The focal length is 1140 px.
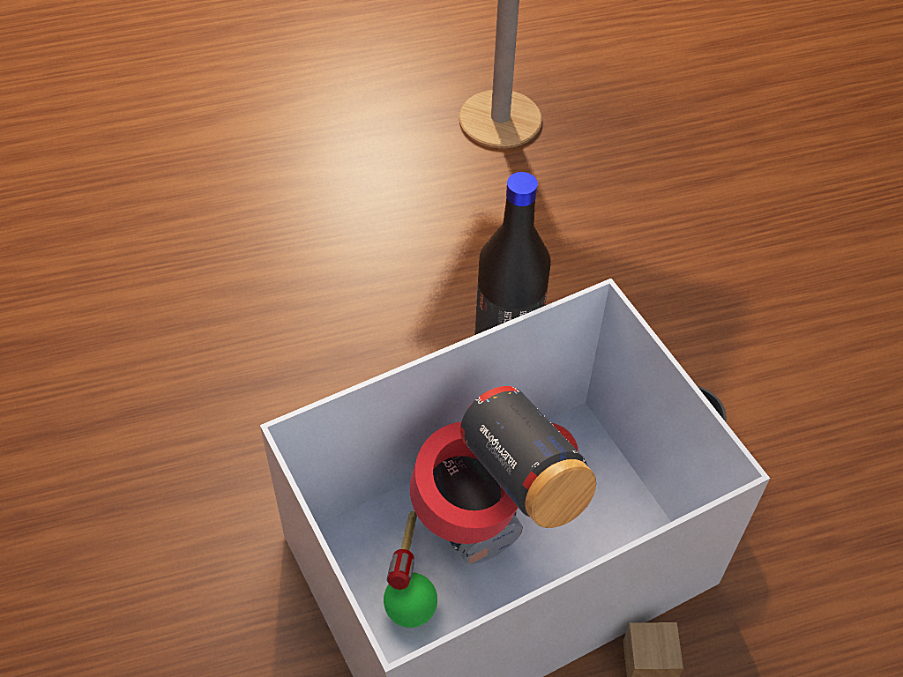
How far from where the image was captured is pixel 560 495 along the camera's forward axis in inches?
39.66

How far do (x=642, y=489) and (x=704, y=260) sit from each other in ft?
1.161

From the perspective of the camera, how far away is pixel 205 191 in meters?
1.512

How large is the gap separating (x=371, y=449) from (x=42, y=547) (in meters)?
0.368

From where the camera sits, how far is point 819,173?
1.553 meters

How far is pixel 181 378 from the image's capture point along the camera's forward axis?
1.332 m

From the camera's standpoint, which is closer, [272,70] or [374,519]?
[374,519]

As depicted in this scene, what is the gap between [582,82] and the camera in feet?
5.433

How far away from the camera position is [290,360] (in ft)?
4.428

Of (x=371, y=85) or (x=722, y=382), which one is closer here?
(x=722, y=382)

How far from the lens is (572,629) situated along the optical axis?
1059 mm

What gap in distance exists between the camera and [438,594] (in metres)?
1.173

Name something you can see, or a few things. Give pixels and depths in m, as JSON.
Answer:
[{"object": "jar", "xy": [528, 457], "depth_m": 1.012}]

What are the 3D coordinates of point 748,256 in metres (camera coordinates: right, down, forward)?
(0.381, -0.106, 1.461)

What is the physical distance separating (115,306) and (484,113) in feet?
1.881

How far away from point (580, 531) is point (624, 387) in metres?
0.162

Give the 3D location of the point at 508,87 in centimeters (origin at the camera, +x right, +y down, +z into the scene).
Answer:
(7.7, -34.0, 154.2)

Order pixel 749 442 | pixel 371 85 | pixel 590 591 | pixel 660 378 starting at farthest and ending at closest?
pixel 371 85 > pixel 749 442 > pixel 660 378 > pixel 590 591
